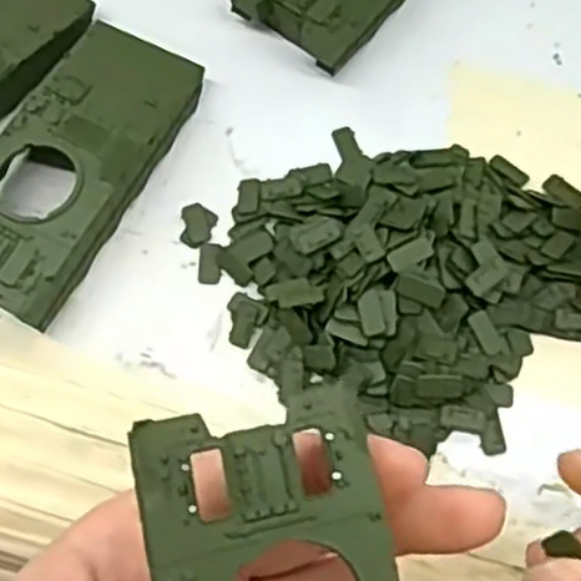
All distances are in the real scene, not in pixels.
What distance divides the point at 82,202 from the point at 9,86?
0.180 ft

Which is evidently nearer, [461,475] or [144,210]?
[461,475]

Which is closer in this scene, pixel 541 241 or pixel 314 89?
pixel 541 241

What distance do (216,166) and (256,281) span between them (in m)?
0.047

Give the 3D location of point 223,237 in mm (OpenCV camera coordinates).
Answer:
(-22, -18, 292)

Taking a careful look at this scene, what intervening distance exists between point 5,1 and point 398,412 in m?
0.200

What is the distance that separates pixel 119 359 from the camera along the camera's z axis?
283mm

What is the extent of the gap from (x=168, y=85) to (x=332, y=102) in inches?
2.23

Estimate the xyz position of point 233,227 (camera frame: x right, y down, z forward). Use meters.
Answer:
(-0.019, -0.021, 0.293)

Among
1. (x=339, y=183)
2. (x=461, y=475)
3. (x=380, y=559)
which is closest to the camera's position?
(x=380, y=559)

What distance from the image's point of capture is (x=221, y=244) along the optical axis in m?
0.291

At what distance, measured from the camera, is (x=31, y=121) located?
294mm

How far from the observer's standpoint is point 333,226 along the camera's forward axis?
0.274 metres

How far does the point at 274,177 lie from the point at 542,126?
0.310 ft

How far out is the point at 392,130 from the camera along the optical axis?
30.1cm

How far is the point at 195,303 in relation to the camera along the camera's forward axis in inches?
11.29

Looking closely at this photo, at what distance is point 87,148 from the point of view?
29.0 cm

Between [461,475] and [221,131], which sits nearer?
[461,475]

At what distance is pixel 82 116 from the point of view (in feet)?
0.965

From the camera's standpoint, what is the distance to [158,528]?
0.538ft

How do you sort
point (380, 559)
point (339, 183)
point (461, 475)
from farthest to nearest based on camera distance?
point (339, 183), point (461, 475), point (380, 559)

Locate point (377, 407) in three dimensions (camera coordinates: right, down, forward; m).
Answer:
(0.027, 0.036, 0.267)

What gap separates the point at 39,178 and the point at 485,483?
0.598 ft
